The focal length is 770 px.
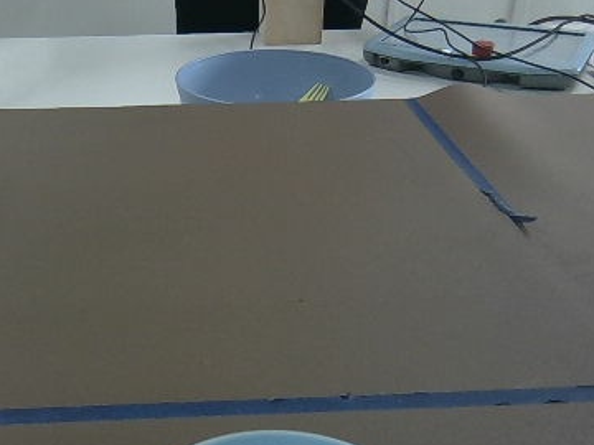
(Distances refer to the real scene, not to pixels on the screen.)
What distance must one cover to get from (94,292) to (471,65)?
793mm

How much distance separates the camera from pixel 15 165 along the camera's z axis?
0.538 metres

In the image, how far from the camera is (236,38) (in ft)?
4.198

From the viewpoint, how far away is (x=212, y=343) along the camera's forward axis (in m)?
0.359

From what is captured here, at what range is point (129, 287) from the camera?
15.77 inches

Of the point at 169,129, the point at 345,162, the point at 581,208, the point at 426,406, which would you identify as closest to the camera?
the point at 426,406

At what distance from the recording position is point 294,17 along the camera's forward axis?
4.040 ft

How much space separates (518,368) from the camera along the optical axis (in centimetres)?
35.6

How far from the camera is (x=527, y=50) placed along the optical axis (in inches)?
44.39

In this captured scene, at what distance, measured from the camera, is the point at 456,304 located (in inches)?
15.81

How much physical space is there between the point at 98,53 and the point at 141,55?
6.7 centimetres

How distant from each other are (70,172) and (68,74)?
1.966 ft

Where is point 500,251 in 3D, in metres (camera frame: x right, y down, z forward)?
(0.115, 0.017, 0.454)

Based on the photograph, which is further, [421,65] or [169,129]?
[421,65]

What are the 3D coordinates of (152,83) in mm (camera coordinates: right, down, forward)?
(-199, -192, 1058)

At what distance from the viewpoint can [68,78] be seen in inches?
41.96

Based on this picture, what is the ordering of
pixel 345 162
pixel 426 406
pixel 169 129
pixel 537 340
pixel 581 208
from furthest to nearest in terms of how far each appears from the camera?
pixel 169 129 > pixel 345 162 > pixel 581 208 > pixel 537 340 > pixel 426 406

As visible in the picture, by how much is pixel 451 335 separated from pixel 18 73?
89.4 centimetres

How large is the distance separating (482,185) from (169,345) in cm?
27.0

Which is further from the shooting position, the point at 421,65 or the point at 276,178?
the point at 421,65

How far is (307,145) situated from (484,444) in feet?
1.064

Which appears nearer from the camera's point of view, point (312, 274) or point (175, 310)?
point (175, 310)

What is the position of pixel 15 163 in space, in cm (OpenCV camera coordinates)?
(-20.3, -4.3, 54.1)
